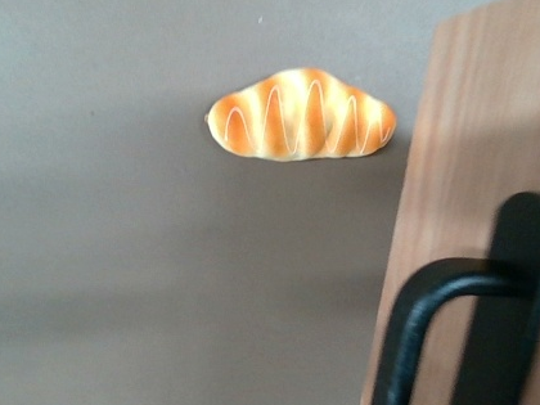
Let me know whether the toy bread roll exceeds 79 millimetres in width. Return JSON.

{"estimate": false}

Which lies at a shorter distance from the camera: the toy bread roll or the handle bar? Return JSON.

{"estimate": "handle bar"}

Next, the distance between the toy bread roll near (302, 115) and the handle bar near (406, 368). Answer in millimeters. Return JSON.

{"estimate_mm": 233}

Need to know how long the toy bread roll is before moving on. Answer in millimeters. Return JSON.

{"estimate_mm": 132}

